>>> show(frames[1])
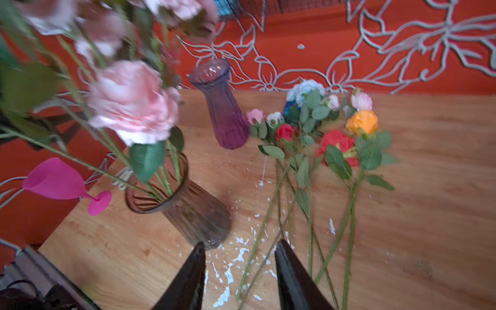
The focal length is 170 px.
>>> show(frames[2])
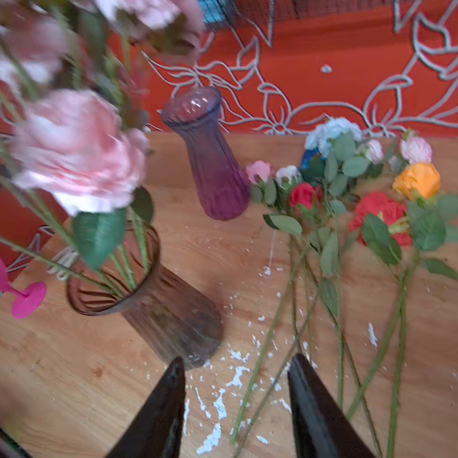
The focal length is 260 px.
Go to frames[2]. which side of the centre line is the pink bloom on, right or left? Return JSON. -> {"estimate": "left"}
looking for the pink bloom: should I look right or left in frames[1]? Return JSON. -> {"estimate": "left"}
